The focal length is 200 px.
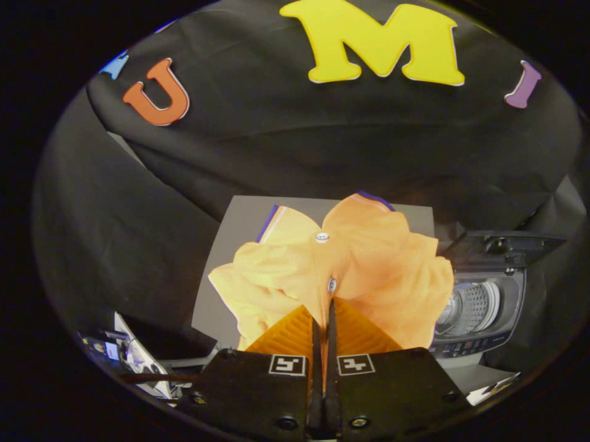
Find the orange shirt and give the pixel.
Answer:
(351, 270)

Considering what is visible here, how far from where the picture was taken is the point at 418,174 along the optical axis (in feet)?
2.159

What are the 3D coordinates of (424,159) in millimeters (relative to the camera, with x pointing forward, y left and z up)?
(562, -450, 260)

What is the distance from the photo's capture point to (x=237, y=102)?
1.458 ft

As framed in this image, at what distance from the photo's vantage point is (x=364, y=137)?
0.530 m

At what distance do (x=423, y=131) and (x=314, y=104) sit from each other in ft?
1.088

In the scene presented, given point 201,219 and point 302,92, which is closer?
point 302,92

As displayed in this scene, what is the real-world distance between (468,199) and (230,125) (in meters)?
1.082

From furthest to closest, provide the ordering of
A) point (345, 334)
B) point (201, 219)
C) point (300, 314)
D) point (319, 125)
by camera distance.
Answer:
point (201, 219) > point (319, 125) > point (300, 314) > point (345, 334)

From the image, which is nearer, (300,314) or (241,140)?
(300,314)

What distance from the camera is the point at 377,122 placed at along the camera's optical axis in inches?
17.82

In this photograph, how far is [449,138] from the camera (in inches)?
16.80

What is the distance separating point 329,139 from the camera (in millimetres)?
566

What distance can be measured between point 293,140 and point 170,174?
26.22 inches

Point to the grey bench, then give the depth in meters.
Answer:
(212, 309), 0.275 meters

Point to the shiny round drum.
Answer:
(471,307)

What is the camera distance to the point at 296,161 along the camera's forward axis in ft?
2.320

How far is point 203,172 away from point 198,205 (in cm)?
32.5

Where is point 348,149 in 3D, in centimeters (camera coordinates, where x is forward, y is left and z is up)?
(59.8, -17.0, 27.3)

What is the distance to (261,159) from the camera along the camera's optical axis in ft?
2.344
